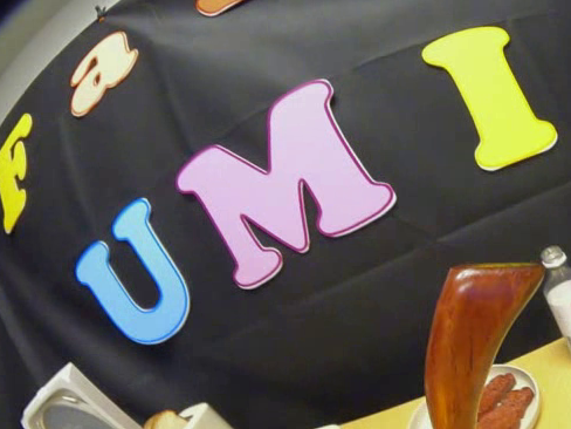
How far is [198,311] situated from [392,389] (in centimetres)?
45.7

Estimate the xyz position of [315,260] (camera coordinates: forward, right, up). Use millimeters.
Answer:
(687, 55, -96)

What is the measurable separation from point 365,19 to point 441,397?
29.04 inches

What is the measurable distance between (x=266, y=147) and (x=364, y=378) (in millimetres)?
545

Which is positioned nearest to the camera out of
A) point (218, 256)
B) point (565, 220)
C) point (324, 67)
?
point (565, 220)

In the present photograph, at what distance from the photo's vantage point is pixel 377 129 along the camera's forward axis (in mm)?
633

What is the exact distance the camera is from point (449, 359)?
88mm

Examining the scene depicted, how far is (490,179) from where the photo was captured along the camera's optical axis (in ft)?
1.885

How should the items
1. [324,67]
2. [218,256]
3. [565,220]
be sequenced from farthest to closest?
1. [218,256]
2. [324,67]
3. [565,220]

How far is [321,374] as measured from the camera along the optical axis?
2.335 ft

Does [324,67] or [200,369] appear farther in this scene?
[200,369]

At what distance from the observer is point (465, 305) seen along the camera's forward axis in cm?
8.7

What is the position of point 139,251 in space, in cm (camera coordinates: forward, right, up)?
(82.1, -34.7, -7.3)

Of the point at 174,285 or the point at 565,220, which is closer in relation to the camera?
the point at 565,220

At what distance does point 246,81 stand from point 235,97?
40mm

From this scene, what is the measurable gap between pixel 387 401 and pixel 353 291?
0.288 m

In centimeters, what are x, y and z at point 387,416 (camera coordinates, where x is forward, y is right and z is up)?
(52.7, 14.5, -38.0)

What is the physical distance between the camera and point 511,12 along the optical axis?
546 millimetres

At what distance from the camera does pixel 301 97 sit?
673 mm

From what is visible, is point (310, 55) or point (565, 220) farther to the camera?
point (310, 55)

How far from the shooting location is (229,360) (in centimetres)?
77.9

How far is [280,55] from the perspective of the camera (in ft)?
2.253

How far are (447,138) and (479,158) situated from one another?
0.225 ft
